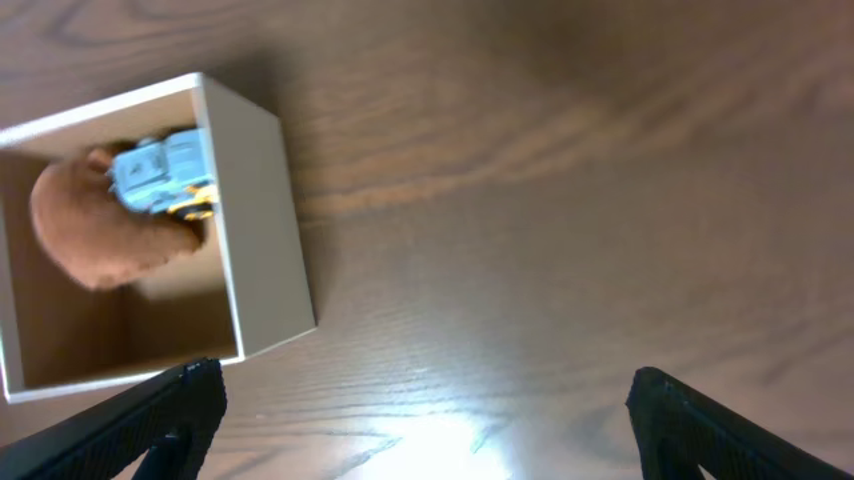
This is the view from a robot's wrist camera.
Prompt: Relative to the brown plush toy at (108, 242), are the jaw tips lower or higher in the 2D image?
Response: lower

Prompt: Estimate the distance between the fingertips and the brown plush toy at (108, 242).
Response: 32.3 centimeters

